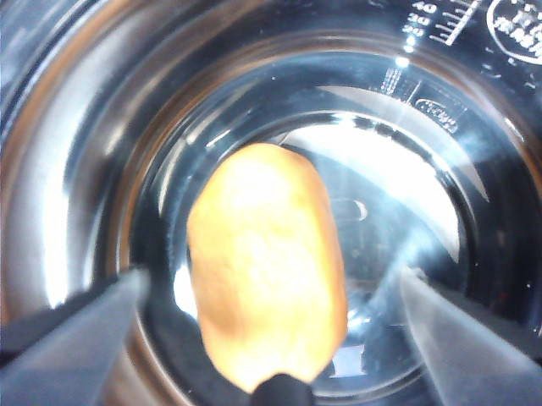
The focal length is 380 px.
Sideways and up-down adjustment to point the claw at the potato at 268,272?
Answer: left 0.003 m, then up 0.007 m
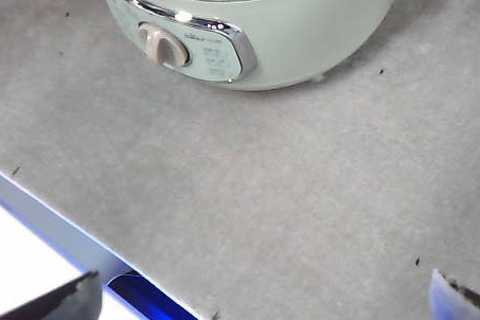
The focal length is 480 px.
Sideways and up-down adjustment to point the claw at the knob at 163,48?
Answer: left 0.079 m, then up 0.045 m
